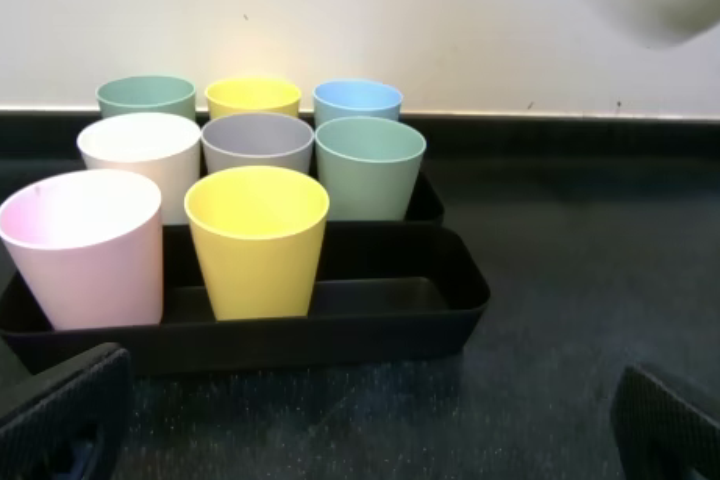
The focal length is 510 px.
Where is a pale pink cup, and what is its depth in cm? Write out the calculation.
Pixel: (78, 225)
Edge pixels: (74, 172), (84, 327)
Span in the image = √((84 − 74)² + (327 − 172)²) = 155 px
Actual span ≈ 8.3 cm
Distance from the camera = focal length × actual span ÷ span in the image = 510 × 8.3 ÷ 155 = 27.3 cm
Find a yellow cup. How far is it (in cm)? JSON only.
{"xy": [255, 205], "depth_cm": 30.1}
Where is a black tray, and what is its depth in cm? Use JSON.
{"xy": [400, 296], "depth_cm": 33.6}
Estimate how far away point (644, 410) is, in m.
0.088
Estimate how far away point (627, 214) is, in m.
0.452
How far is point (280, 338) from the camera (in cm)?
26.4
